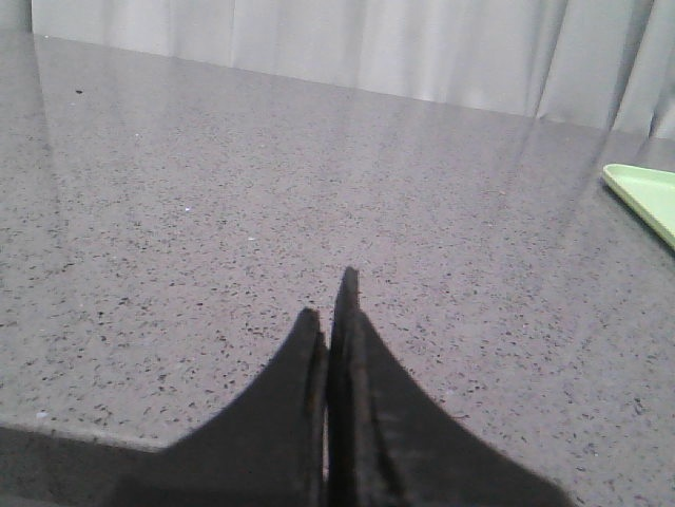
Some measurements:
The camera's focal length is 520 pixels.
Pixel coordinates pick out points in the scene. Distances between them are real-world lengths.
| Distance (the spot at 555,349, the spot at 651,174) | 355 mm. |
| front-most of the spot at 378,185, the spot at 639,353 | The spot at 639,353. |
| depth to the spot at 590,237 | 384 mm. |
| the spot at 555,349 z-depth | 256 mm. |
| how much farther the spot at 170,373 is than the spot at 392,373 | 117 mm. |
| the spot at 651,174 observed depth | 521 mm. |
